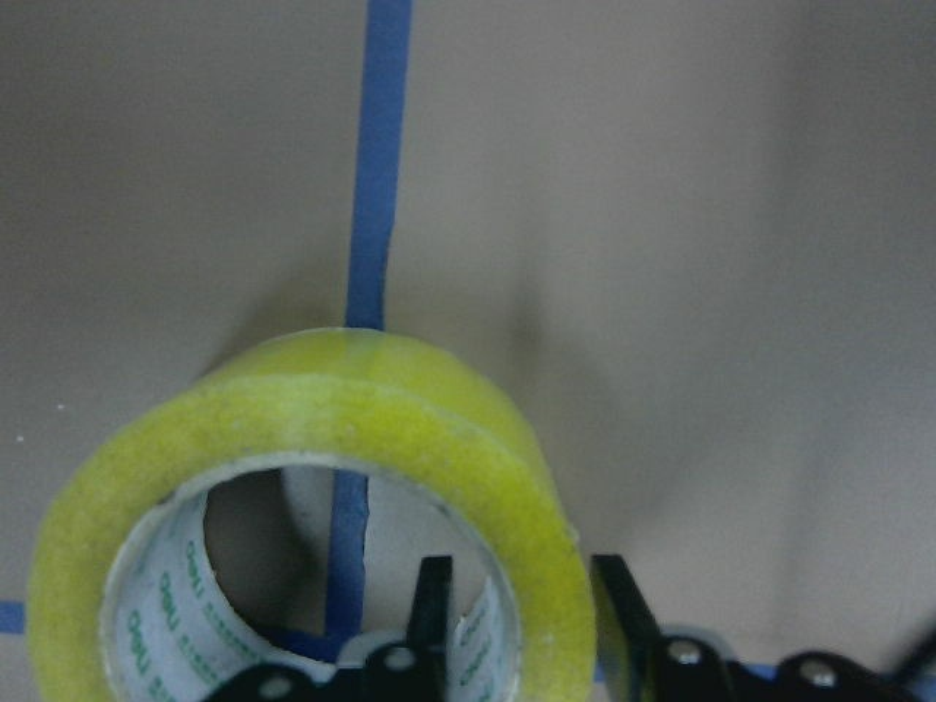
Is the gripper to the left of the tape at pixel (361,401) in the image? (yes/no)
no
